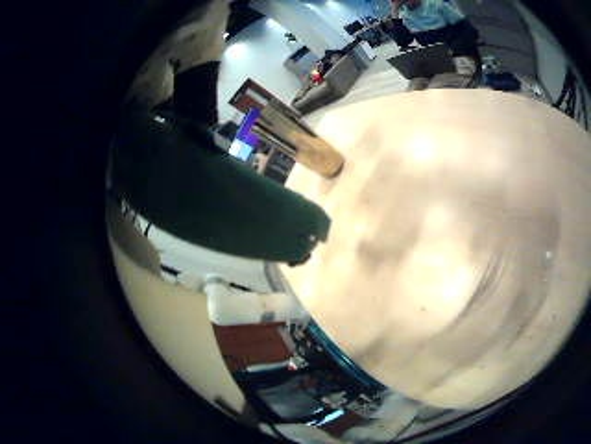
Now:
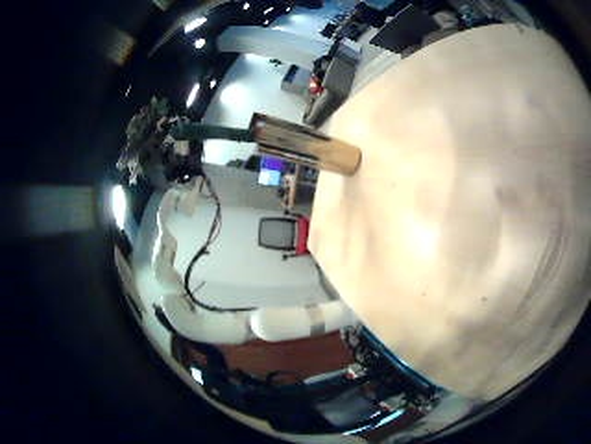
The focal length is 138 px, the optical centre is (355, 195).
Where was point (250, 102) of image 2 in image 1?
[250, 66]
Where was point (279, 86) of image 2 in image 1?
[283, 61]
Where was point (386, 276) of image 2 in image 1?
[342, 278]
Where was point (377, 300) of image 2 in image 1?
[329, 298]
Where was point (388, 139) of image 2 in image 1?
[372, 159]
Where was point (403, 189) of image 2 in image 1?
[373, 207]
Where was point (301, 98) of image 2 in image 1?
[299, 82]
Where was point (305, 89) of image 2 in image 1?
[306, 74]
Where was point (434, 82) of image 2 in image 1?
[429, 124]
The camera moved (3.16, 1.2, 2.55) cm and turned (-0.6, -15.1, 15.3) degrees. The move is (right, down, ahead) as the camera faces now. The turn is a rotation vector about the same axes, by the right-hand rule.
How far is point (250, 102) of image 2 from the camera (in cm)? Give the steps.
Same point in image 1: (250, 66)
Lens distortion: too large to triangulate
Depth by eye ≈ 275.2 cm
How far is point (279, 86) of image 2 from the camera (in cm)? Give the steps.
Same point in image 1: (283, 61)
Lens distortion: too large to triangulate
Depth by eye ≈ 309.6 cm
